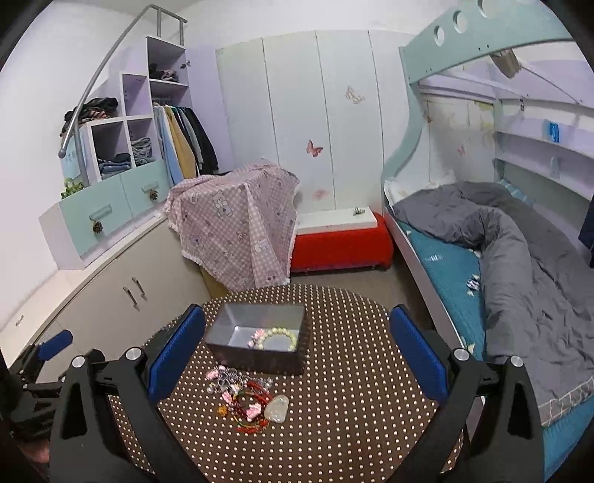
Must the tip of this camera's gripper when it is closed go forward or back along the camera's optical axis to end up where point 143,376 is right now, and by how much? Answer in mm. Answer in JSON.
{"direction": "back", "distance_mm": 73}

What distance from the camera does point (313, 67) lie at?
4.187 ft

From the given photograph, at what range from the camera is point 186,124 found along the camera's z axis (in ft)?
4.045

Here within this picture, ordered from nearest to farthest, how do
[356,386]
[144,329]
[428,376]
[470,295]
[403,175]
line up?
[428,376] → [356,386] → [470,295] → [144,329] → [403,175]

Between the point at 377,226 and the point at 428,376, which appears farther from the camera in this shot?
the point at 377,226

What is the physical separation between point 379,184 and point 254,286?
1174 mm

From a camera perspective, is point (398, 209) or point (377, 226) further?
point (377, 226)

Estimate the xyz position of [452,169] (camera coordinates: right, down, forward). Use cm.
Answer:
(125.8, -58.6, 146.2)

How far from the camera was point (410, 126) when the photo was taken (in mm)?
1369

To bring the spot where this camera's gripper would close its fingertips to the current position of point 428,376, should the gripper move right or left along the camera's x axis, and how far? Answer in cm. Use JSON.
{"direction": "right", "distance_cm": 4.8}

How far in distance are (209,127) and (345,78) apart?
105.1cm

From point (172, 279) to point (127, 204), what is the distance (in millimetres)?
446

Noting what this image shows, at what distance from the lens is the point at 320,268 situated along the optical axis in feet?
5.293

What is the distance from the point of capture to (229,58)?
126.3cm

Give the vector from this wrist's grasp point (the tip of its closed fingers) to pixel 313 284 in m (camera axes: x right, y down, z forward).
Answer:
(0.119, 0.254, 1.467)

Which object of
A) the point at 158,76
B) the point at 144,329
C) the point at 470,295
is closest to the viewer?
the point at 470,295

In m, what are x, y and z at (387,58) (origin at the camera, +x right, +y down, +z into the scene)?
(0.665, -1.337, 1.160)

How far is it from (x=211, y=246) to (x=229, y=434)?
1.041 metres

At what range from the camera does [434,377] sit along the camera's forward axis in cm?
6.0

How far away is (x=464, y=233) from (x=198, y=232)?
4.500 ft

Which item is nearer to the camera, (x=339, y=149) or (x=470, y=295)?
(x=470, y=295)

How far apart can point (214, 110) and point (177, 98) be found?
0.362 metres

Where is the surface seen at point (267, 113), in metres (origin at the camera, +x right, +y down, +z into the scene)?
(-0.210, -0.939, 1.469)

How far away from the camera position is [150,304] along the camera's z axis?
33.97 inches

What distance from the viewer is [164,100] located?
49.58 inches

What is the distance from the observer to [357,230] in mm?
1472

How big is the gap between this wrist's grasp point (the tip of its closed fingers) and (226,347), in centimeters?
21.8
